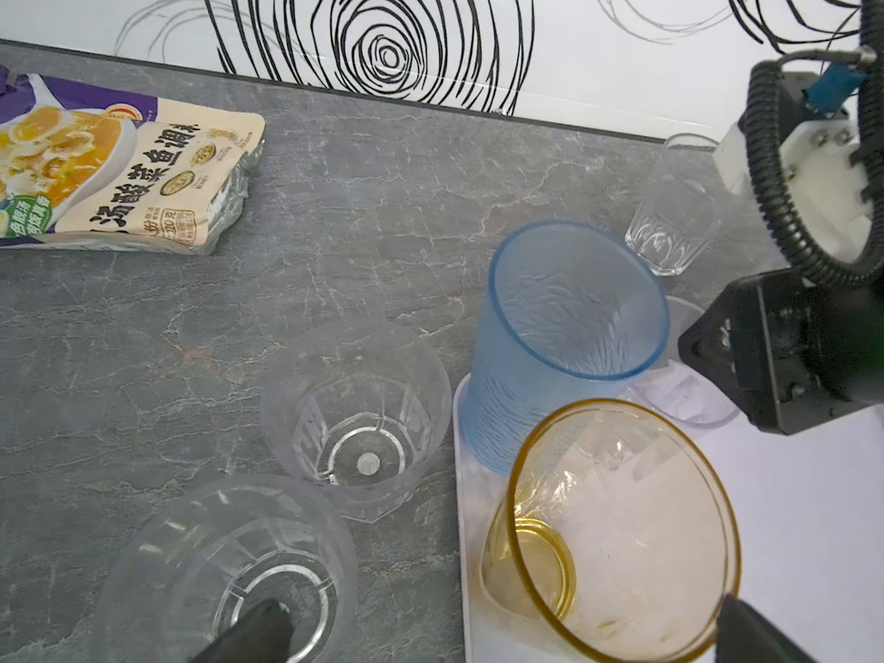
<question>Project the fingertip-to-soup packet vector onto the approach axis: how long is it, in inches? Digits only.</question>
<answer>10.8</answer>
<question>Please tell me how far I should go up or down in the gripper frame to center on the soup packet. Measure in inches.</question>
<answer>up 2.5</answer>
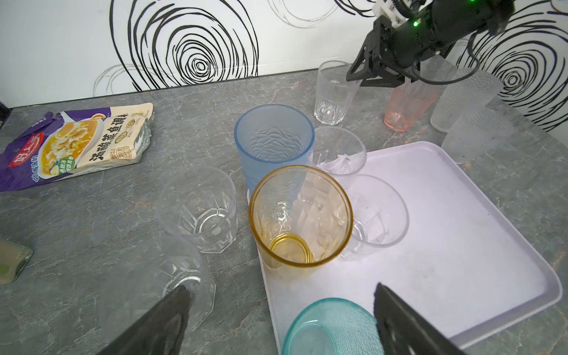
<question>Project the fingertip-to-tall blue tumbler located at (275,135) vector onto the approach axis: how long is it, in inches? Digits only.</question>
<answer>7.0</answer>
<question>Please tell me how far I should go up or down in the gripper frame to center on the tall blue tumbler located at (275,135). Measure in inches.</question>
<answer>up 0.9</answer>
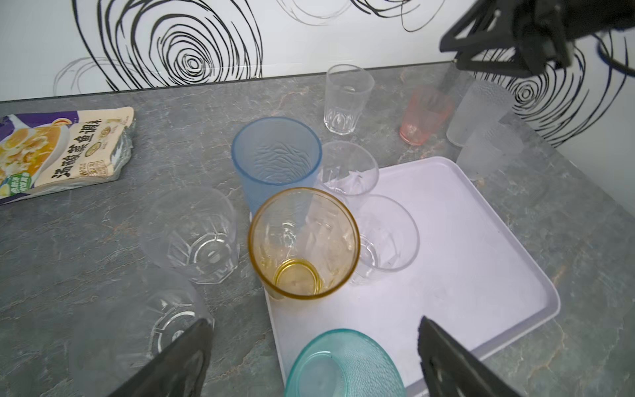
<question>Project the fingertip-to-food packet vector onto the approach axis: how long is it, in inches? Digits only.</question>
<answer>9.9</answer>
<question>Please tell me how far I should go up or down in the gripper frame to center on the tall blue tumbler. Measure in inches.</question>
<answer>up 1.1</answer>
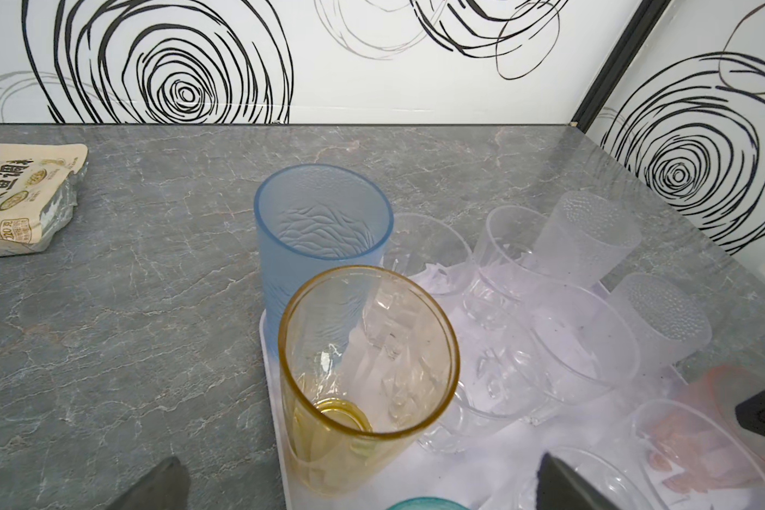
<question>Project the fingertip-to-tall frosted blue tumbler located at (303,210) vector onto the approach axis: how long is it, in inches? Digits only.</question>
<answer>6.9</answer>
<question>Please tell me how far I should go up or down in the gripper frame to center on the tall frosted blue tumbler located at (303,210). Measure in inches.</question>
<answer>up 0.2</answer>
